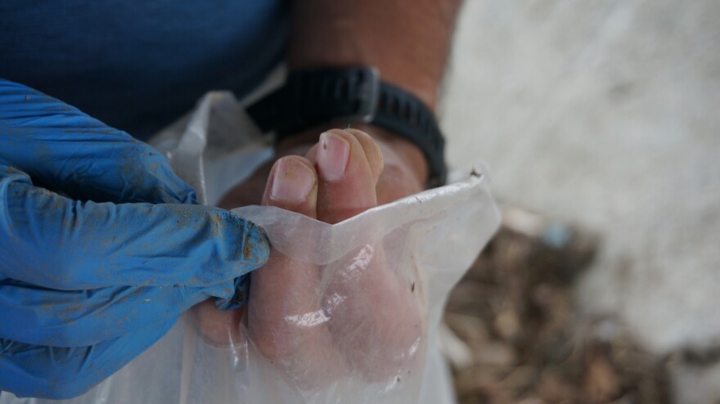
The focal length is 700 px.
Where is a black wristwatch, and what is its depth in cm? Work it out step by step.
Position in the image: (350, 108)
Endpoints: (267, 95), (442, 134)
Size in the image = sqrt((442 - 267)**2 + (134 - 95)**2) = 179 px
True size ~ 6.5 cm
Distance from the camera = focal length * true size / size in the image = 700 * 6.5 / 179 = 25.4 cm
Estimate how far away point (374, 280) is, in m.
0.185
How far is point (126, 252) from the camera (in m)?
0.162
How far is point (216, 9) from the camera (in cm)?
23.9
